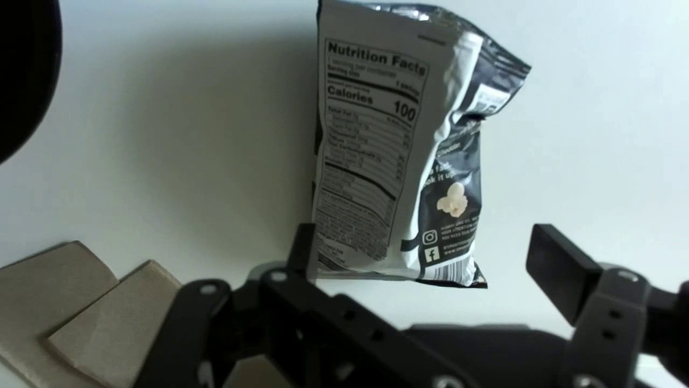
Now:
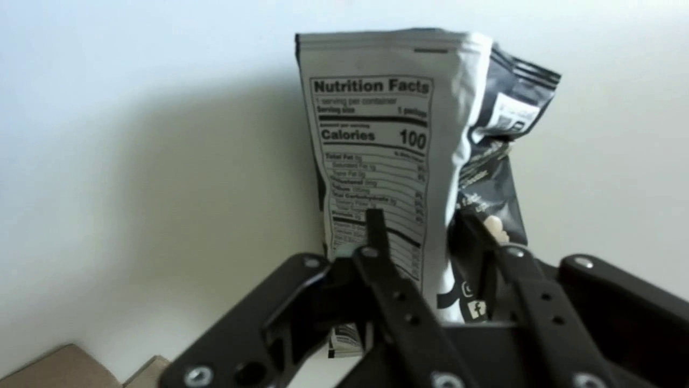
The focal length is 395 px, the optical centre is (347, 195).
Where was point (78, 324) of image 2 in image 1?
[84, 224]
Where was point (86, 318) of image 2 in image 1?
[92, 219]
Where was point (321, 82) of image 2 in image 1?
[335, 44]
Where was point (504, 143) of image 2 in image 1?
[477, 122]
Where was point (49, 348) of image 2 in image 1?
[56, 241]
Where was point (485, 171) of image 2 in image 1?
[459, 144]
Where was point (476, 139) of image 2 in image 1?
[455, 119]
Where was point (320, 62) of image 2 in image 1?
[336, 27]
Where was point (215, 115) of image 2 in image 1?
[230, 54]
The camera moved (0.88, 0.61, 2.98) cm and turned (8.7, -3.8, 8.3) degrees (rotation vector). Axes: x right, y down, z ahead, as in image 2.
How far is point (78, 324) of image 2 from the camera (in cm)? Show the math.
Same point in image 1: (84, 224)
Lens distortion: small
With the camera's turn undone = (84, 224) rotated by (-8.7, 3.8, -8.3) degrees = (124, 319)
Shift in x = 124 - 78 = 46 px
Pixels from centre = 124 - 347 = -223 px
Depth = (focal length · move right - pixels from centre · move ahead) / shift = (395 · 0.88 - (-223) · 2.98) / 46 = (347.6 - (-664.54)) / 46 = 1012.14 / 46 = 22.0 cm
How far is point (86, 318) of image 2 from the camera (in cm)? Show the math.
Same point in image 1: (92, 219)
Lens distortion: small
With the camera's turn undone = (92, 219) rotated by (-8.7, 3.8, -8.3) degrees = (132, 313)
Shift in x = 132 - 86 = 46 px
Pixels from centre = 132 - 347 = -215 px
Depth = (focal length · move right - pixels from centre · move ahead) / shift = (395 · 0.88 - (-215) · 2.98) / 46 = (347.6 - (-640.7)) / 46 = 988.3 / 46 = 21.5 cm
